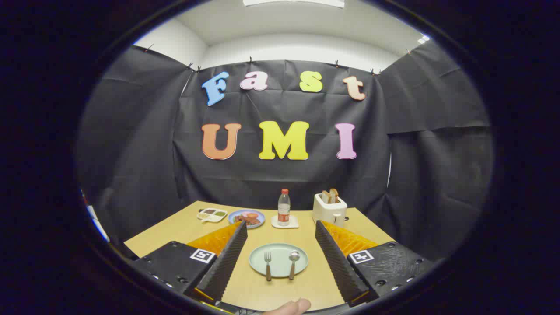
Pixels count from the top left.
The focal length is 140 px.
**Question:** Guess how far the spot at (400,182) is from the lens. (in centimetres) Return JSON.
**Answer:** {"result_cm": 76.8}

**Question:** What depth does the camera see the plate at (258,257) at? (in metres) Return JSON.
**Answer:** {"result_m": 0.386}

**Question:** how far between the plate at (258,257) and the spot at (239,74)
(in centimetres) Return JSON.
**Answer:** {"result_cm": 141.1}

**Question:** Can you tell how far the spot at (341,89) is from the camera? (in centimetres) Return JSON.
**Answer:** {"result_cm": 94.5}

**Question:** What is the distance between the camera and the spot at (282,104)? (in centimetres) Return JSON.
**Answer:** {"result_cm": 96.5}

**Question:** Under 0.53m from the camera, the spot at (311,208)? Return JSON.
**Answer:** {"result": false}

